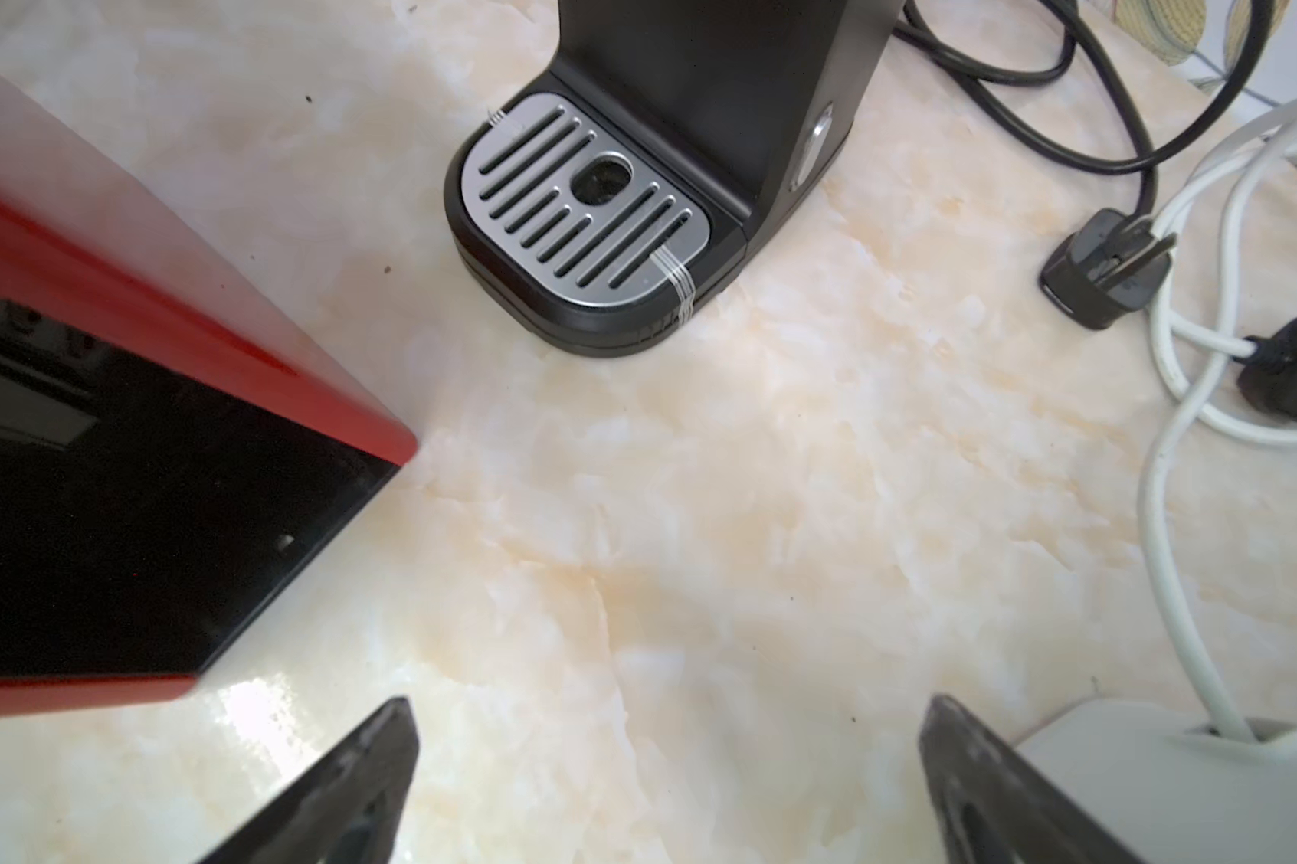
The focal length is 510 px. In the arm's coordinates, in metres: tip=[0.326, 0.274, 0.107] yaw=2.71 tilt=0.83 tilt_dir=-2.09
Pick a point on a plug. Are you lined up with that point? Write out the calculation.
Plug: at (1106, 270)
Spot straight below the gripper: (644, 695)
Gap right in the image ≈ 0.199 m
Gap up in the image ≈ 0.165 m
Image right, in the arm's axes = (cos(yaw), sin(yaw)) = (cos(2.71), sin(2.71)) = (-0.908, 0.418)
Image up, in the arm's axes = (-sin(yaw), cos(yaw)) = (-0.418, -0.908)
Move = gap right × image right + gap up × image up = 0.199 × (-0.908, 0.418) + 0.165 × (-0.418, -0.908) = (-0.250, -0.067) m
New position = tip + move = (0.326, 0.274) + (-0.250, -0.067) = (0.076, 0.207) m
Length of the move = √((-0.250)² + (-0.067)²) = 0.259 m
Lined up (within 0.02 m)? 0.259 ≥ 0.02, so no
